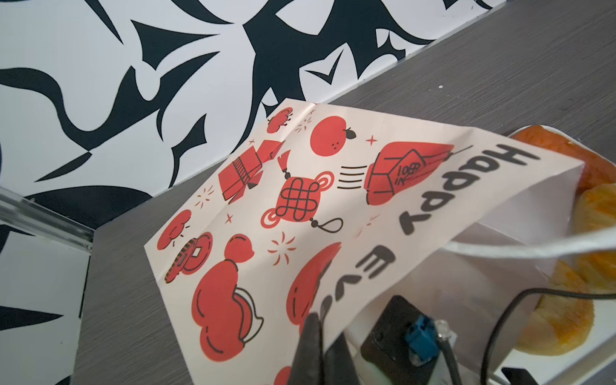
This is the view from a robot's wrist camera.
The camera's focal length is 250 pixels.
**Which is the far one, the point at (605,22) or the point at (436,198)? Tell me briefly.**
Looks like the point at (605,22).

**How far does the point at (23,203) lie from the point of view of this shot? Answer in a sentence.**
The camera is 46.7 cm from the point at (23,203).

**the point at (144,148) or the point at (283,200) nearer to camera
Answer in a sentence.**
That's the point at (283,200).

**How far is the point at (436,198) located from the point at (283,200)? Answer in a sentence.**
It comes to 12.7 cm.

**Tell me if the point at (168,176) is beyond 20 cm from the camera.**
Yes

